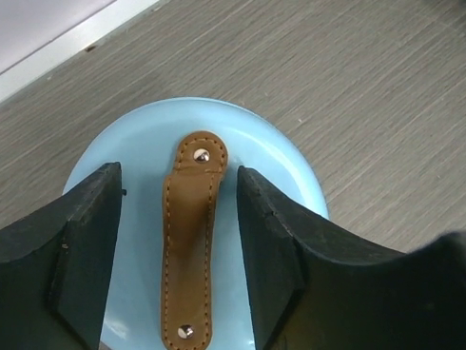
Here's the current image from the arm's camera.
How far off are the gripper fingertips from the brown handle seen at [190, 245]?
approx. 1.0 in
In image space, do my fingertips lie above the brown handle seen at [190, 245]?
yes
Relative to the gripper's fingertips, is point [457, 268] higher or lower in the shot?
lower
